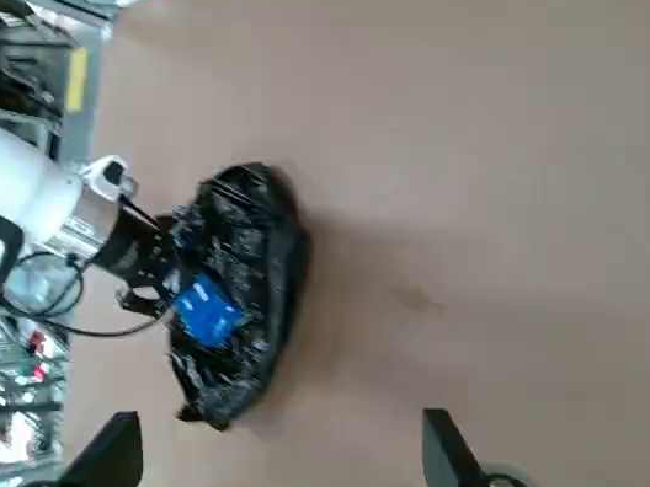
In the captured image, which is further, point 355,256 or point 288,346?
point 288,346

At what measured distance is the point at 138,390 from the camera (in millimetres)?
934

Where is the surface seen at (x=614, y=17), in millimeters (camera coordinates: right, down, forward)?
(244, -190, 406)

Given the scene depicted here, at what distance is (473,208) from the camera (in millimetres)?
481

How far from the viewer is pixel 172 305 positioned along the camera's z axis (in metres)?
0.538

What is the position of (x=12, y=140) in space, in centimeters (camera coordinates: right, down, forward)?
(-28.4, -9.4, 42.4)

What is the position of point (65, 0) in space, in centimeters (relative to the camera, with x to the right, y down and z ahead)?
(-61.1, -57.3, 110.0)

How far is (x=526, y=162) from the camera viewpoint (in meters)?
0.448

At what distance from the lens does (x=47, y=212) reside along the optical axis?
42.8cm

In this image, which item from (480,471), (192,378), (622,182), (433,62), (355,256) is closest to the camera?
(480,471)

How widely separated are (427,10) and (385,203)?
0.220 meters

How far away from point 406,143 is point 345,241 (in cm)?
14.0

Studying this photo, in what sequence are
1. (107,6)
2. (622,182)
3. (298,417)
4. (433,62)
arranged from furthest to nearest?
(107,6) > (298,417) > (433,62) > (622,182)

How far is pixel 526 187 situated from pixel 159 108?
29.86 inches

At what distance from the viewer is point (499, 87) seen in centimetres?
47.0

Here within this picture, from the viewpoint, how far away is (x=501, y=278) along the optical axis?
456mm

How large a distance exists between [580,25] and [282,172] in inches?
15.57

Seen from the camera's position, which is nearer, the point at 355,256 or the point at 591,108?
the point at 591,108

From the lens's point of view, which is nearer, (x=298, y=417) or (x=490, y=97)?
(x=490, y=97)

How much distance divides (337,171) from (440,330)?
0.777ft

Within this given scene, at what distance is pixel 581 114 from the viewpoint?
417 mm

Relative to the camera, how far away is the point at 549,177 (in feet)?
1.418

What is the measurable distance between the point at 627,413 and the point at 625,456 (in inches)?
1.32
